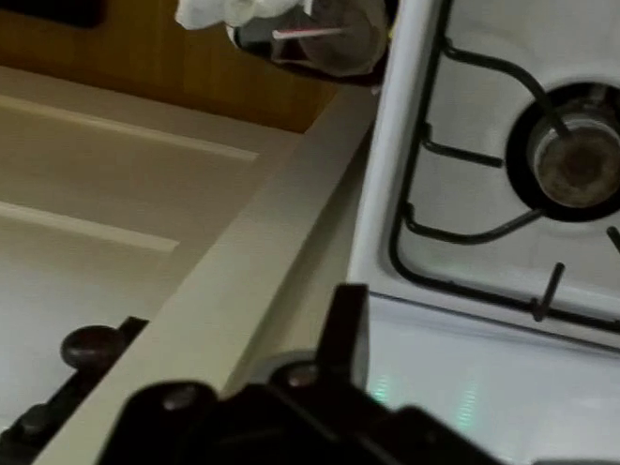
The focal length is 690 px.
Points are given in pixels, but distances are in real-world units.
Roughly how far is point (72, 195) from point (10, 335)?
15.55 inches

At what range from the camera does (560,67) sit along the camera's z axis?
417 mm

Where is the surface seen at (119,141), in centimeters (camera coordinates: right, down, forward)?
(-36.4, -17.8, 141.8)

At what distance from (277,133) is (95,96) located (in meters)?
0.40

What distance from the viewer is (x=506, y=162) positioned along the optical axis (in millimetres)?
453

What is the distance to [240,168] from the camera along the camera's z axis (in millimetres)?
1381

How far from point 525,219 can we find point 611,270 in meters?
0.08

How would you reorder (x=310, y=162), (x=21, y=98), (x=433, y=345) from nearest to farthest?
(x=433, y=345) → (x=310, y=162) → (x=21, y=98)

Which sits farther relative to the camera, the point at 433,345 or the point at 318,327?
the point at 318,327

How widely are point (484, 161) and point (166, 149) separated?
1.04m

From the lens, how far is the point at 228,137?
58.56 inches

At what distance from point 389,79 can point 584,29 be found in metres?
0.13

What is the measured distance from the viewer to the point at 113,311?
0.90 meters

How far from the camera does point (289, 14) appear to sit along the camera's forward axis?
70.5cm

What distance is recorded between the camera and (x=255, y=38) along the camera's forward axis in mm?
721

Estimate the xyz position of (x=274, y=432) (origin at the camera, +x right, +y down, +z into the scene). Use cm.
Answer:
(-0.5, 3.2, 11.3)

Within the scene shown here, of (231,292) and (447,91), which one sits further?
(231,292)

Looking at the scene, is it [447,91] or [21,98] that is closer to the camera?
[447,91]

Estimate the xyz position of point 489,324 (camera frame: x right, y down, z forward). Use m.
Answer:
(0.131, 0.068, 0.492)

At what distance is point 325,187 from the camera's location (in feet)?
3.15

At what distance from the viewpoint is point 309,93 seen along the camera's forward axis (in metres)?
1.51

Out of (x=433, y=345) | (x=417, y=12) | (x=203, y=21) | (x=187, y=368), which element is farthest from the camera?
(x=203, y=21)

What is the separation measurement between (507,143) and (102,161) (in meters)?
1.01
